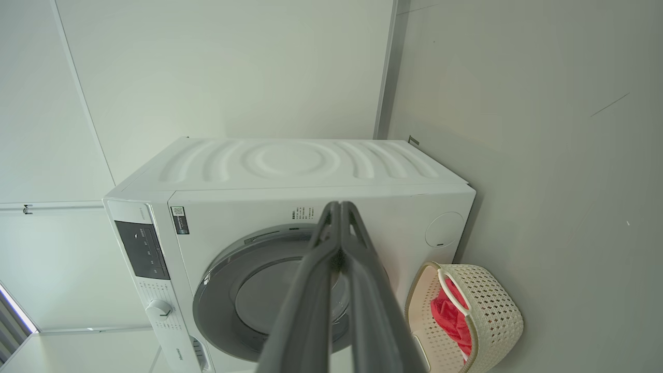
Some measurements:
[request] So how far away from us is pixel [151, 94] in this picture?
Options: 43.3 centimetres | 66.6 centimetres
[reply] 66.6 centimetres
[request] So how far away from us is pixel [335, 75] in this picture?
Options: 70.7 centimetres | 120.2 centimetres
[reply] 70.7 centimetres
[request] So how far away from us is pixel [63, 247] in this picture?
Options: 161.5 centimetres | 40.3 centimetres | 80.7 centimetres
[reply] 80.7 centimetres
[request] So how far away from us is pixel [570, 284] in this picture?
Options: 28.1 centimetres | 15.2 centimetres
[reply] 28.1 centimetres
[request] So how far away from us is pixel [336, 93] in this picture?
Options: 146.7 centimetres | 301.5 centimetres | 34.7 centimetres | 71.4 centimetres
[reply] 71.4 centimetres
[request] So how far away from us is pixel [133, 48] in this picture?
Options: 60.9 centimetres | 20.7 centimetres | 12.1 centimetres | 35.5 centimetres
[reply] 60.9 centimetres
